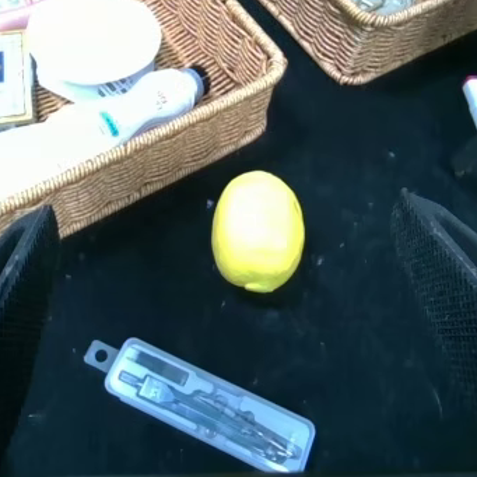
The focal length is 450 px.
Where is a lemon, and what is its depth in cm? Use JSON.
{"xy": [258, 217], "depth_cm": 27.8}
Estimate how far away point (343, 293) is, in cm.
31.7
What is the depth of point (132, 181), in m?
0.318
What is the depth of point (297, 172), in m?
0.363
